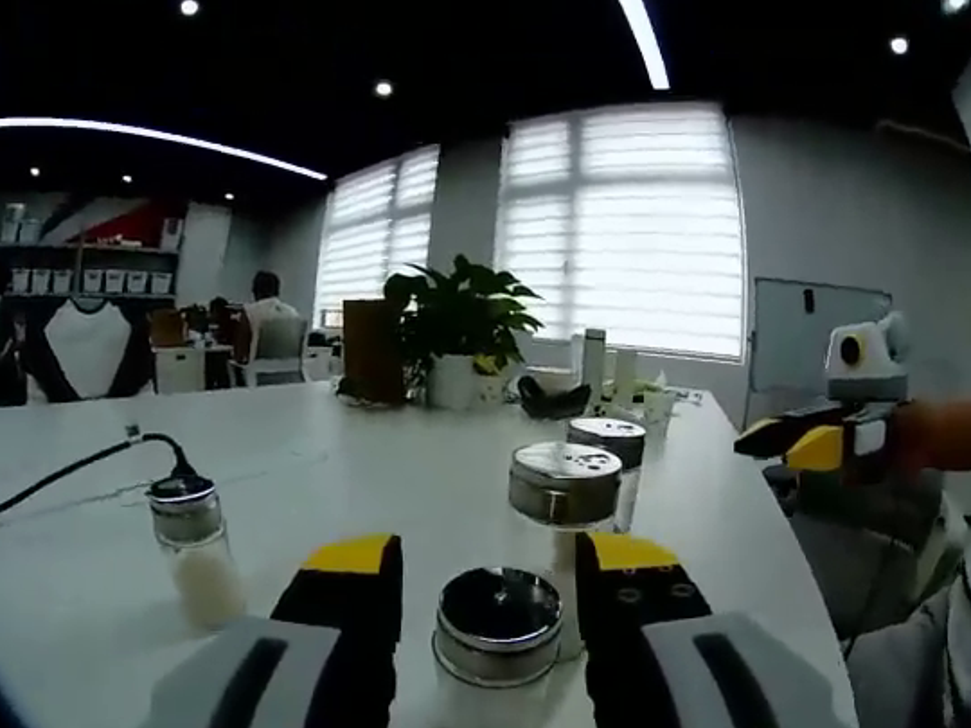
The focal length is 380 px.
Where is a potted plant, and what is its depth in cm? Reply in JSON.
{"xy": [463, 315], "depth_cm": 86.4}
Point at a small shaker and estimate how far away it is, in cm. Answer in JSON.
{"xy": [621, 437], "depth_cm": 21.9}
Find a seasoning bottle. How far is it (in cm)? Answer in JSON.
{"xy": [498, 615], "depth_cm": 10.2}
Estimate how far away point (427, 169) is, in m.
3.084
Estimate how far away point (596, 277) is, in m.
2.332
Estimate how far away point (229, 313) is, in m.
2.478
